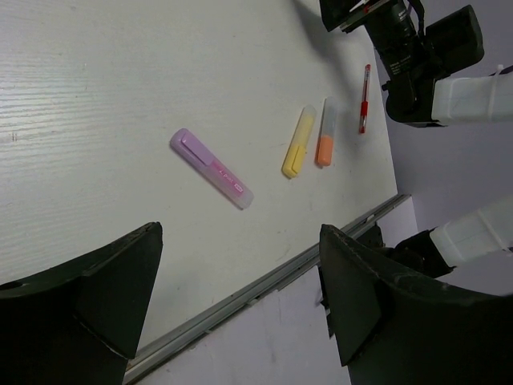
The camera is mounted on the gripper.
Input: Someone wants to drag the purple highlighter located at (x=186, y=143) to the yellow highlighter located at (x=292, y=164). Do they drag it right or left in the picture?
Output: right
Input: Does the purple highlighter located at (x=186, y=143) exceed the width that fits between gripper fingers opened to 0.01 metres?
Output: yes
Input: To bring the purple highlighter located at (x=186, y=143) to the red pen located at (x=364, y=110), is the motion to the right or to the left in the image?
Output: right
